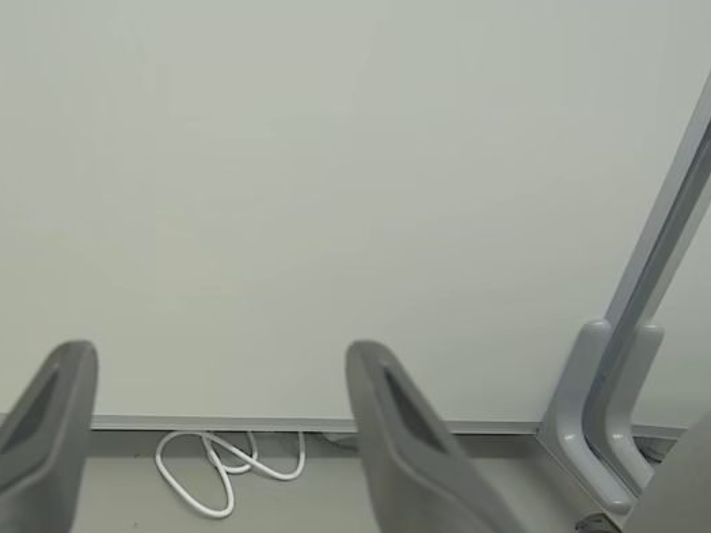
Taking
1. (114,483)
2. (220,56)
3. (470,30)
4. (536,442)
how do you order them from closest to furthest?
1. (220,56)
2. (470,30)
3. (114,483)
4. (536,442)

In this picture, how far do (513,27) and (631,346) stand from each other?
1.474ft

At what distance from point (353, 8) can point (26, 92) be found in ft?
1.005

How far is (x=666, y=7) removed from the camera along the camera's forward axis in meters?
0.725

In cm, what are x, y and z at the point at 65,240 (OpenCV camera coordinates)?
(-28.9, -2.8, 63.3)

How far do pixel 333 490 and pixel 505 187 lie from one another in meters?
0.416

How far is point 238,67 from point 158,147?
10.6 cm

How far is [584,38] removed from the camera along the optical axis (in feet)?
2.336

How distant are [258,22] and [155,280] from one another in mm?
273

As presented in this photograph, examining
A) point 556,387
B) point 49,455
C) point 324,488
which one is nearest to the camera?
point 49,455

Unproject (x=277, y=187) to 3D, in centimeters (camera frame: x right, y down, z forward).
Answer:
(-7.9, -8.0, 67.8)

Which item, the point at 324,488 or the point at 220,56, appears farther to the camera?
the point at 324,488

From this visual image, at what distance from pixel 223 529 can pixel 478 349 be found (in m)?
0.376

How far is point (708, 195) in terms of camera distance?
840mm

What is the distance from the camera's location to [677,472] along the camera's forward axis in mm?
640

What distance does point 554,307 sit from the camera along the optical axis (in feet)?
2.791

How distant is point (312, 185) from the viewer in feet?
2.259

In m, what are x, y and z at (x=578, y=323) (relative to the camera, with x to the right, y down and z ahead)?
(0.273, 0.072, 0.874)

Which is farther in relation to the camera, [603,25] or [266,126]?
[603,25]

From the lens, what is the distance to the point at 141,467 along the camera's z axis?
2.549 ft

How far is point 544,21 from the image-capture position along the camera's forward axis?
2.268 ft

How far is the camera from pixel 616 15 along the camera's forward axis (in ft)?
2.334

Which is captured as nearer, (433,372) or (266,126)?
(266,126)
